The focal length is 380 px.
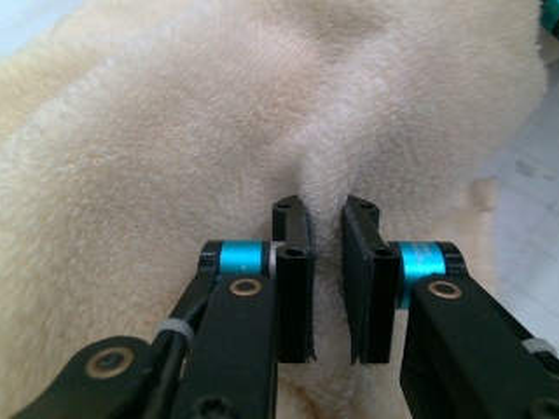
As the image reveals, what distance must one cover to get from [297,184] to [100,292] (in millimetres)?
63

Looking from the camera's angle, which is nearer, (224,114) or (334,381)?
(334,381)

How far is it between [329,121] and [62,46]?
165 millimetres

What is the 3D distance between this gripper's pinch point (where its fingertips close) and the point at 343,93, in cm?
4.8

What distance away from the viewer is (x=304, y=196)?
0.107 m

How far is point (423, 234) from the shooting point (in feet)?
0.420

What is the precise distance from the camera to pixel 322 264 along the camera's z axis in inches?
4.03

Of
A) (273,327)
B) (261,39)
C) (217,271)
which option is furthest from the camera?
(261,39)

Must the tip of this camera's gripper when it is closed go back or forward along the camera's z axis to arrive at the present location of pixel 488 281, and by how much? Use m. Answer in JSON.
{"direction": "forward", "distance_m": 0.021}

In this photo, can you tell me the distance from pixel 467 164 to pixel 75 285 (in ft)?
0.418

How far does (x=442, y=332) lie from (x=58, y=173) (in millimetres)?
104

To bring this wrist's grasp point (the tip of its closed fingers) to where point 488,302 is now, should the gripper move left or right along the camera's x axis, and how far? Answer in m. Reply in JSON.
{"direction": "right", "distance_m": 0.026}

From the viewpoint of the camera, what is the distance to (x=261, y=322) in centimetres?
6.2

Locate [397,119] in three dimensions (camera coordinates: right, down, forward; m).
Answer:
(0.037, -0.028, 0.118)

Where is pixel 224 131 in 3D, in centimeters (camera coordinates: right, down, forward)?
(-1.8, -2.5, 12.3)

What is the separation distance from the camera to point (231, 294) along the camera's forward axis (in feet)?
0.228

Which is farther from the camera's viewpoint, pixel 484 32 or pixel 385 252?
pixel 484 32

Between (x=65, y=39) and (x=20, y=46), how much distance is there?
34 millimetres

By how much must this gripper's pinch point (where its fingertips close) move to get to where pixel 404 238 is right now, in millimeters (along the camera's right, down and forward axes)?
(30, 2, 12)

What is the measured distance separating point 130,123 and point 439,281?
9.7 centimetres

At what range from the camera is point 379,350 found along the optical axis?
0.080m

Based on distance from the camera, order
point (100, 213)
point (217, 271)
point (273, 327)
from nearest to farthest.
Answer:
point (273, 327) < point (217, 271) < point (100, 213)

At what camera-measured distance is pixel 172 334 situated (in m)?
0.063

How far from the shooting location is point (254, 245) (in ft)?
0.283

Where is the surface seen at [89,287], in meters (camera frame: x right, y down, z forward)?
(-0.051, 0.021, 0.103)

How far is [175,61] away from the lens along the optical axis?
0.130 meters

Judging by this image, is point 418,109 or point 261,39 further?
point 261,39
